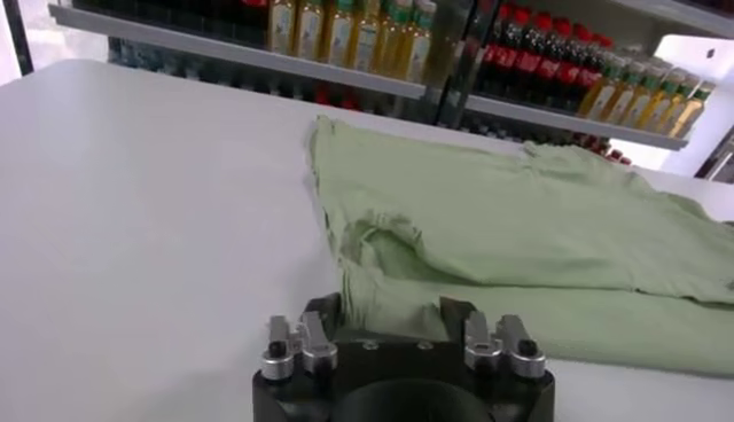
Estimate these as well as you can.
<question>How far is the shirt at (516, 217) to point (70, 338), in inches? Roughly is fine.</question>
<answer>14</answer>
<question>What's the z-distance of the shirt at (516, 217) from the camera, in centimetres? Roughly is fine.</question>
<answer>38</answer>
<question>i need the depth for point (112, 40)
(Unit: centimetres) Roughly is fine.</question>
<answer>110</answer>
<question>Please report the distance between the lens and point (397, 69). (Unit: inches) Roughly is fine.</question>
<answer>41</answer>
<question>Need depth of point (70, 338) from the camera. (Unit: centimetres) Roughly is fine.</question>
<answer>18</answer>
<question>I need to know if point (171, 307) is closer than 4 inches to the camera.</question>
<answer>no</answer>
